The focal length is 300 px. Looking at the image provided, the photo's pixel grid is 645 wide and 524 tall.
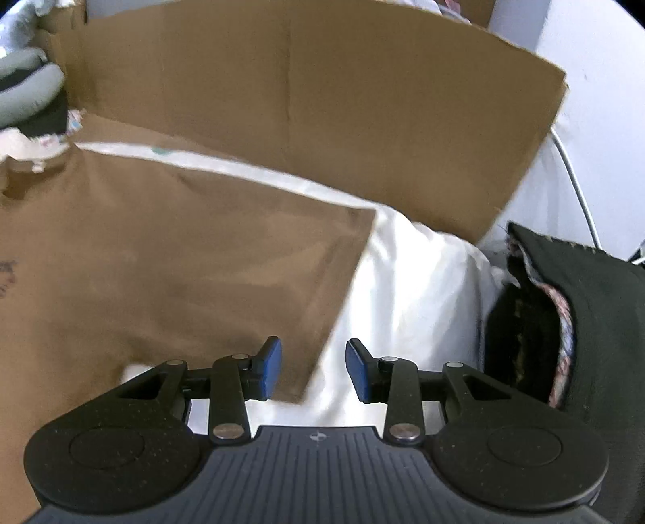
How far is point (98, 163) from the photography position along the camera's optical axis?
283mm

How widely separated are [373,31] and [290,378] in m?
0.27

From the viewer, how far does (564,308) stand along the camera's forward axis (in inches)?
4.29

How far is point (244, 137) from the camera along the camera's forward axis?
31.9 cm

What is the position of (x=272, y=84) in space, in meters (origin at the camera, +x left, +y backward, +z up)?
(0.048, -0.254, 0.189)

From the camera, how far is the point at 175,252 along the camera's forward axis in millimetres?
227

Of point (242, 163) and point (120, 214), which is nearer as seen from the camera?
point (120, 214)

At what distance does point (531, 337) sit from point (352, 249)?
0.497ft

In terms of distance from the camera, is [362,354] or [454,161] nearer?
[362,354]

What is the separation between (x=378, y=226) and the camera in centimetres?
26.4

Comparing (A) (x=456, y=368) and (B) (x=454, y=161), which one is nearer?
(A) (x=456, y=368)

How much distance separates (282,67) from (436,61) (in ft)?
0.47

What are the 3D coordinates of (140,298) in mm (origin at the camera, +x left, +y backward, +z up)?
(134, -195, -18)

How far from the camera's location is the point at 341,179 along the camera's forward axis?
302 millimetres

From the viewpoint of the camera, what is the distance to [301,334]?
19.8 cm

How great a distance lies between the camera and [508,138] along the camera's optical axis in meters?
0.19

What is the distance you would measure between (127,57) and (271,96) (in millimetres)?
304

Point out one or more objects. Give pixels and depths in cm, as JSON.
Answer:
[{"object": "cardboard wall", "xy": [323, 101], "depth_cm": 24.6}, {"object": "white sheet", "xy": [411, 290], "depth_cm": 22.3}, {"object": "dark garment", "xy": [564, 323], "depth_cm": 10.4}]
